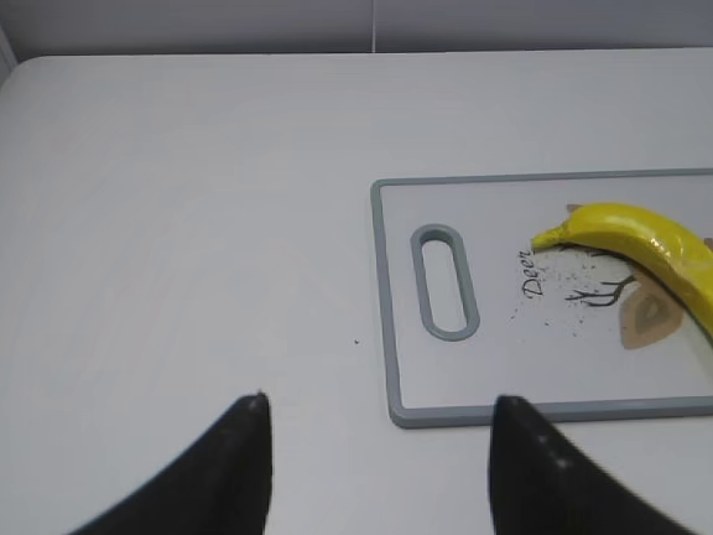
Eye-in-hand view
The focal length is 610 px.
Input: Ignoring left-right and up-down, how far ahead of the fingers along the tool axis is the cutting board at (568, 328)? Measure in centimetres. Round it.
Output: 28
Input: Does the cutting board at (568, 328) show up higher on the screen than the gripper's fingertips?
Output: yes
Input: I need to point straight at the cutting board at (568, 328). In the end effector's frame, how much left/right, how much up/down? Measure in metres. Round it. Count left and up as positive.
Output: -0.13, -0.11
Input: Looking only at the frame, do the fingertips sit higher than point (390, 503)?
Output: yes
